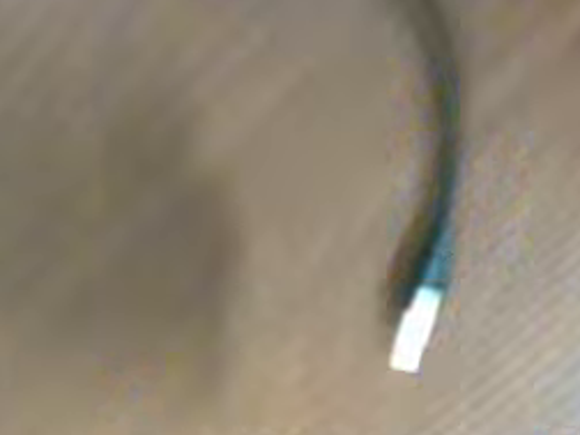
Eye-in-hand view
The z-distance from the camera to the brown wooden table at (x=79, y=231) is 20.3 cm.
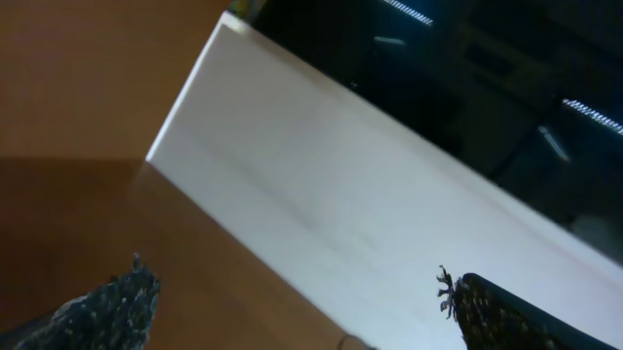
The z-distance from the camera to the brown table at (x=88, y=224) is 45.8 cm.
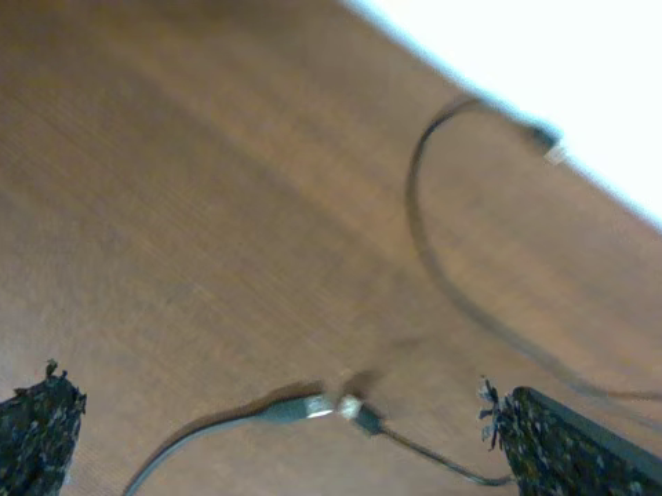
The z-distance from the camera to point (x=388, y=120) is 34.0 cm.
